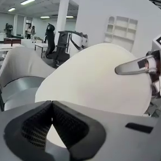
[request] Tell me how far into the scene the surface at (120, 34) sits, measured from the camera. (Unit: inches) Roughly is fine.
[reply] ~100 in
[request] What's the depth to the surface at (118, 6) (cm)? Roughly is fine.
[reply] ~221 cm
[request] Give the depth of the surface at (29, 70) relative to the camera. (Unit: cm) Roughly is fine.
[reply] ~62 cm
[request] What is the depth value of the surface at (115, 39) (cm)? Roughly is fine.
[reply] ~268 cm
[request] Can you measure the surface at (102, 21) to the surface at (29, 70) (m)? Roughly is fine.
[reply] ~3.08 m
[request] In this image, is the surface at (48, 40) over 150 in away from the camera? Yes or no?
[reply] no
